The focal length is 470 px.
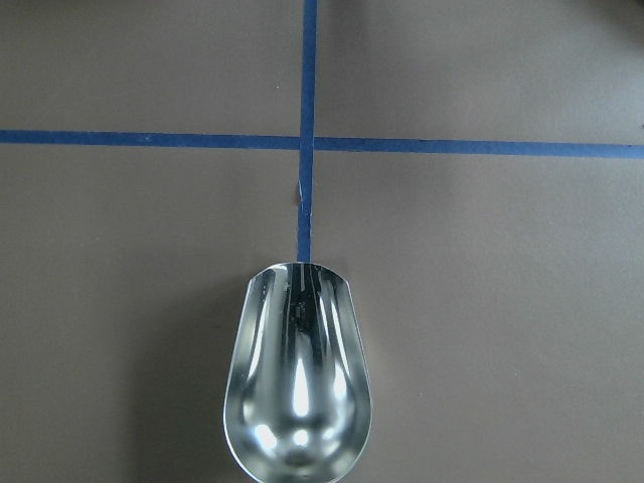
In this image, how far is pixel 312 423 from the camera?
1.036 feet

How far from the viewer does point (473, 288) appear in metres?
0.347

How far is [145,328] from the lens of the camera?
34.3 centimetres

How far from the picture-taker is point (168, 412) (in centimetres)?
34.1

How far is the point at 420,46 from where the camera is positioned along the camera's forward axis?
13.76 inches

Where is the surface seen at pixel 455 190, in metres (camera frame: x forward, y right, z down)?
(0.348, 0.099, -0.037)

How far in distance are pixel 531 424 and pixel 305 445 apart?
0.170 m

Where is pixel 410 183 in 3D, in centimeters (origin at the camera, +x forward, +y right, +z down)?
(34.7, 6.5, -4.2)

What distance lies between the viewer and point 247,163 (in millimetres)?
346

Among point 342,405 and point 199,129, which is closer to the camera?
point 342,405

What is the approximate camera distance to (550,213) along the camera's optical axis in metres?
0.349

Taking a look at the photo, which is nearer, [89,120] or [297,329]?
[297,329]

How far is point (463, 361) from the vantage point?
0.346 m

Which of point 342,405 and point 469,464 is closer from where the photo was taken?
point 342,405

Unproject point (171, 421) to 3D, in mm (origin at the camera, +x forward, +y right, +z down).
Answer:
(341, -111, 133)

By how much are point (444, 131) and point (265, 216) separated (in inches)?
5.85

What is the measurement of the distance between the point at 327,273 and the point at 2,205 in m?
0.245

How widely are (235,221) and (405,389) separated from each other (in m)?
0.177

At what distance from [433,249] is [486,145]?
0.088 meters

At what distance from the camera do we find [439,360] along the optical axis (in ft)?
1.133

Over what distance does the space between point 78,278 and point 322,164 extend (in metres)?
0.198
